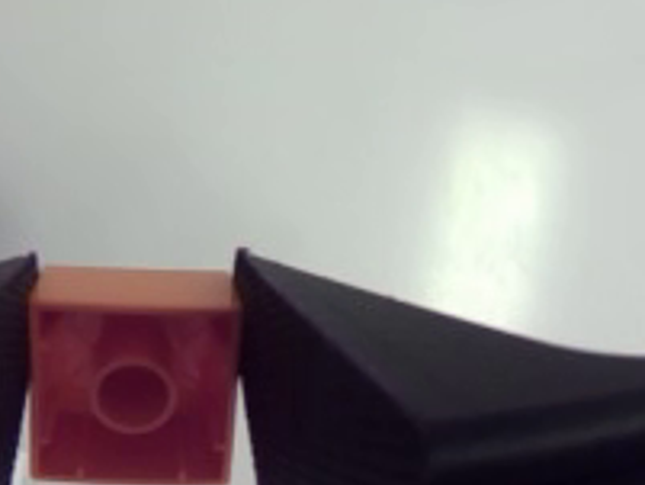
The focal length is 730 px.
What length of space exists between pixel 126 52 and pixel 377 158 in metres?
0.08

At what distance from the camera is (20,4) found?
19.7 cm

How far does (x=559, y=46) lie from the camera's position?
239mm

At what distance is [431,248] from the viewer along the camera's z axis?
0.23 meters

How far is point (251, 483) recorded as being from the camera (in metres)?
0.23

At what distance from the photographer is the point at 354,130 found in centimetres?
22.4

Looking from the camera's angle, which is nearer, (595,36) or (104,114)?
(104,114)

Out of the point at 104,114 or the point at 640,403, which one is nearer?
the point at 640,403

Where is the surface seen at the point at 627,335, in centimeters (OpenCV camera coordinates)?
(11.5, 3.9, 25.6)

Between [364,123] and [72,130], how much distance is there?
89mm

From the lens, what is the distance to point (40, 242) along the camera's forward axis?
0.21 m

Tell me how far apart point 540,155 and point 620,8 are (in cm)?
6.5

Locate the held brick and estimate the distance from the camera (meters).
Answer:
(133, 380), 0.101 meters

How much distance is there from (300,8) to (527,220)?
103 mm

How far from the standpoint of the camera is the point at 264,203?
0.22m

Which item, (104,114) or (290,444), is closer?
(290,444)

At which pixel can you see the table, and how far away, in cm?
(595, 24), 24.2 cm

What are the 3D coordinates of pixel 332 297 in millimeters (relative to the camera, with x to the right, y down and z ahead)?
(1, 6, 83)

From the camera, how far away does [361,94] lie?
0.22 m
